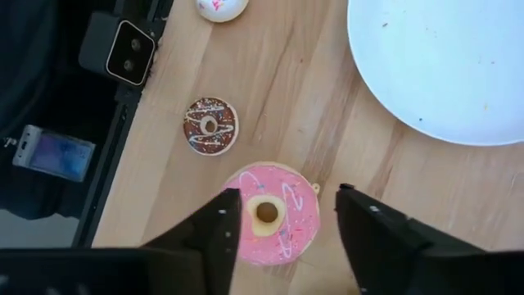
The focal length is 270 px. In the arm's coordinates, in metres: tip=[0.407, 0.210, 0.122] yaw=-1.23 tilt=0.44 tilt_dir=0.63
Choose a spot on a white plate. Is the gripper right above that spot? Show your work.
White plate: pixel (437, 49)
Going straight down, the gripper lands at: (293, 181)
Error right in the picture ≈ 0.116 m
Error up in the picture ≈ 0.105 m
Picture right, in the arm's axes = (cos(yaw), sin(yaw)) = (cos(-1.23), sin(-1.23)) = (0.334, -0.942)
Picture up, in the arm's axes = (-sin(yaw), cos(yaw)) = (0.942, 0.334)
Move = error right * picture right + error up * picture up = 0.116 * (0.334, -0.942) + 0.105 * (0.942, 0.334) = (0.138, -0.074) m
Goal = tip + move = (0.407, 0.210) + (0.138, -0.074) = (0.545, 0.136) m
Length of the move = sqrt(0.138^2 + (-0.074)^2) = 0.157 m
Lined up (within 0.02 m)? 0.157 >= 0.02, so no
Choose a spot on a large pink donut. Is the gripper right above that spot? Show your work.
Large pink donut: pixel (264, 179)
Going straight down, the gripper lands at: (293, 181)
Error right in the picture ≈ -0.022 m
Error up in the picture ≈ 0.001 m
Picture right, in the arm's axes = (cos(yaw), sin(yaw)) = (cos(-1.23), sin(-1.23)) = (0.334, -0.942)
Picture up, in the arm's axes = (-sin(yaw), cos(yaw)) = (0.942, 0.334)
Move = error right * picture right + error up * picture up = -0.022 * (0.334, -0.942) + 0.001 * (0.942, 0.334) = (-0.006, 0.021) m
Goal = tip + move = (0.407, 0.210) + (-0.006, 0.021) = (0.401, 0.231) m
Length of the move = sqrt((-0.006)^2 + 0.021^2) = 0.022 m
Lined up (within 0.02 m)? 0.022 >= 0.02, so no
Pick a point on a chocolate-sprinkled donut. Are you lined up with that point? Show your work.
Chocolate-sprinkled donut: pixel (211, 118)
Going straight down, the gripper lands at: (293, 181)
Error right in the picture ≈ -0.066 m
Error up in the picture ≈ 0.050 m
Picture right, in the arm's axes = (cos(yaw), sin(yaw)) = (cos(-1.23), sin(-1.23)) = (0.334, -0.942)
Picture up, in the arm's axes = (-sin(yaw), cos(yaw)) = (0.942, 0.334)
Move = error right * picture right + error up * picture up = -0.066 * (0.334, -0.942) + 0.050 * (0.942, 0.334) = (0.025, 0.079) m
Goal = tip + move = (0.407, 0.210) + (0.025, 0.079) = (0.432, 0.289) m
Length of the move = sqrt(0.025^2 + 0.079^2) = 0.083 m
Lined up (within 0.02 m)? 0.083 >= 0.02, so no
